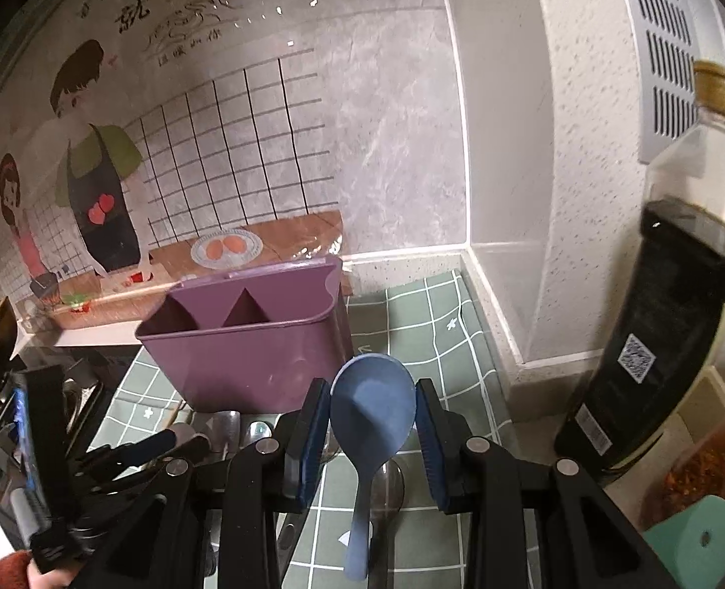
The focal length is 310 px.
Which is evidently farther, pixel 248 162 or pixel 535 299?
pixel 248 162

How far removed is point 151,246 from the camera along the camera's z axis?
385 mm

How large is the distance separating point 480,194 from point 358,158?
13.5 cm

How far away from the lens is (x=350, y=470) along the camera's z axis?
207 millimetres

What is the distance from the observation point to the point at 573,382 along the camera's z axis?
18.7 cm

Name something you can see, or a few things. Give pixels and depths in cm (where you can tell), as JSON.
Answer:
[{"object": "dark sauce bottle", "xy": [673, 319]}, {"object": "blue spoon", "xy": [373, 407], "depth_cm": 11.8}]

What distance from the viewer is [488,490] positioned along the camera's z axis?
5.7 centimetres

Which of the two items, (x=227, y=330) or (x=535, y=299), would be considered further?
(x=227, y=330)

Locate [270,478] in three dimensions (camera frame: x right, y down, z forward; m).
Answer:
(-0.024, 0.047, 0.067)

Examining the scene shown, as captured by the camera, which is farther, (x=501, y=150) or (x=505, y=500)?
(x=501, y=150)

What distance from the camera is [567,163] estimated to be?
4.72 inches

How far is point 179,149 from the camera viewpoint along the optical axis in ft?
1.00

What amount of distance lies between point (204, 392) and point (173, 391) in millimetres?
96

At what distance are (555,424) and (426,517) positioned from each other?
13.1cm

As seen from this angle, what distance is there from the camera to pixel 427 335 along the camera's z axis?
0.31 m

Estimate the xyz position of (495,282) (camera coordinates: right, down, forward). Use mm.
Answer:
(123, -12, 266)

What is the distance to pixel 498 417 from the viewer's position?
196 millimetres

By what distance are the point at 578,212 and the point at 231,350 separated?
0.25 meters
